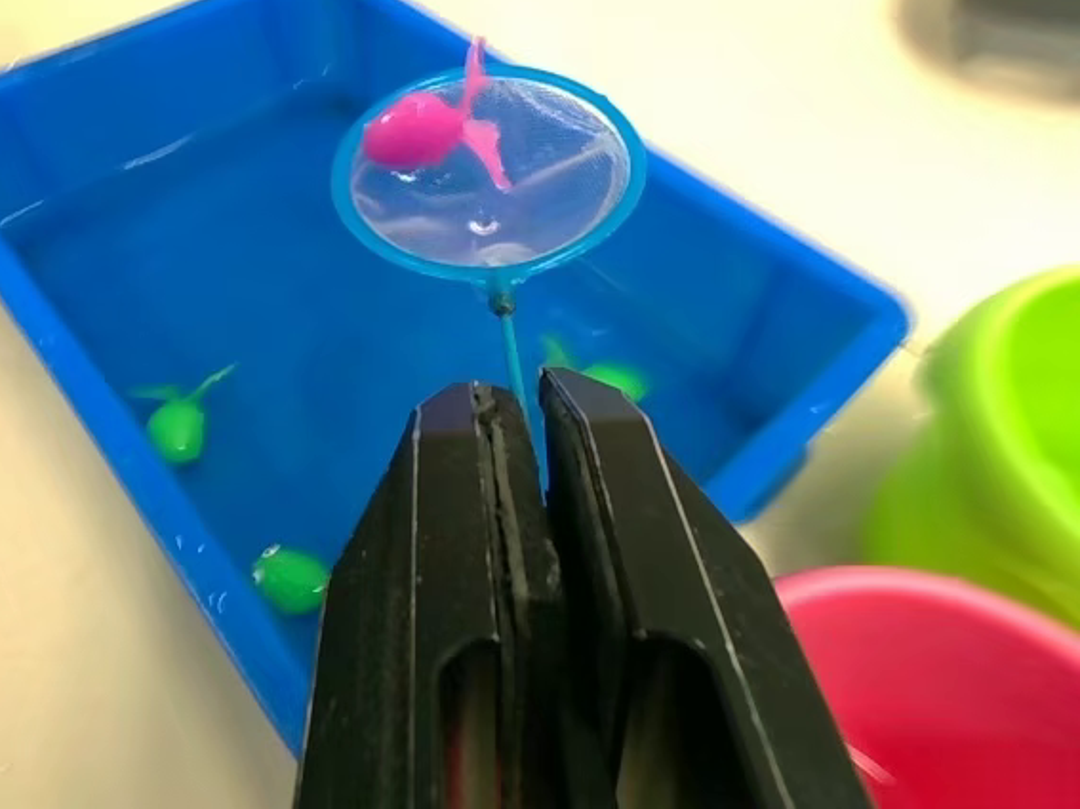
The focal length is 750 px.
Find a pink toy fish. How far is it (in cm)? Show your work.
Location: (421, 128)
Opposite edges: (365, 138), (471, 118)
Apparent span = √((471 - 365)² + (138 - 118)²) = 108 px
Physical span ≈ 2.7 cm
Distance = focal length · physical span / apparent span = 750 · 2.7 / 108 = 18.8 cm
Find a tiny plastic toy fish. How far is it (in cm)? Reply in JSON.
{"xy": [176, 423], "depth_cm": 26.0}
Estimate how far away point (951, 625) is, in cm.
15.4
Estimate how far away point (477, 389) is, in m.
0.083
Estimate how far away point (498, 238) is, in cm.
17.0
